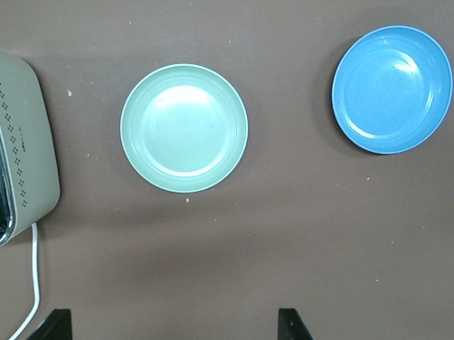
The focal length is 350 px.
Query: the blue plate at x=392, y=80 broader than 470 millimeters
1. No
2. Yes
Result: 1
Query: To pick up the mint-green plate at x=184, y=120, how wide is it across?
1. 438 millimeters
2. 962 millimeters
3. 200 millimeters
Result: 3
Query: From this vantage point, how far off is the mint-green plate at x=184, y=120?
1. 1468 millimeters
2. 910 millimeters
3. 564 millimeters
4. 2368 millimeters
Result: 3
